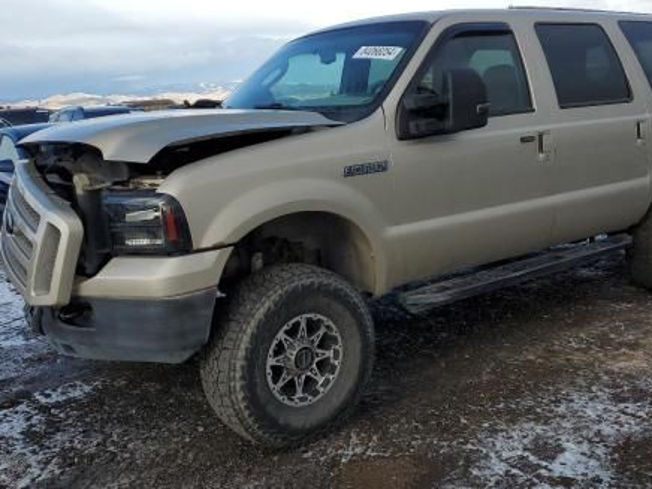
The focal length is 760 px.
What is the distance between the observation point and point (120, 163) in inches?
132

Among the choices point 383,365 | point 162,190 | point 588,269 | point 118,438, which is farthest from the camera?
point 588,269

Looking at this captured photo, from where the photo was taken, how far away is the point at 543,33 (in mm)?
4698

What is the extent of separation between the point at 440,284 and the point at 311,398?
1071mm

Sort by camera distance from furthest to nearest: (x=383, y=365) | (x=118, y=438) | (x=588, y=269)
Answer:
1. (x=588, y=269)
2. (x=383, y=365)
3. (x=118, y=438)

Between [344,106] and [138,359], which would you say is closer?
[138,359]

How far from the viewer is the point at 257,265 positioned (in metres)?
3.74

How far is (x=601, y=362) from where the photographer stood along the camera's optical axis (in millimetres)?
4328

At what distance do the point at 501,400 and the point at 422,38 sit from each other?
198 centimetres

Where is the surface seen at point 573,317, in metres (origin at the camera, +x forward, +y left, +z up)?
(5.21, -1.72, -0.51)

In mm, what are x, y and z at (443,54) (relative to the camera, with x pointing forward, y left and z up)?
(4130, -650, 1051)

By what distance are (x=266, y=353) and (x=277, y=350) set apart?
11 cm

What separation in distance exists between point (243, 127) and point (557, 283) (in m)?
3.66

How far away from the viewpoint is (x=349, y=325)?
11.8 ft

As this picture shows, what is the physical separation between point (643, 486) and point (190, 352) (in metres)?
1.93

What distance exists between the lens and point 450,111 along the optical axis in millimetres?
3769

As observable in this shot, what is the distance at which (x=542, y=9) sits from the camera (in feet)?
16.0

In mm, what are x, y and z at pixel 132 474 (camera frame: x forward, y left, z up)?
(3377, 846, -1008)

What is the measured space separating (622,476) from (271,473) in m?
1.48

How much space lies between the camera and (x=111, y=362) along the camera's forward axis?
479 centimetres

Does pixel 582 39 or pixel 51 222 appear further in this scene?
pixel 582 39

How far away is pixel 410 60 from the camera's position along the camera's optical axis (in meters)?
3.99

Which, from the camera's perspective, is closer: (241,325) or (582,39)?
(241,325)
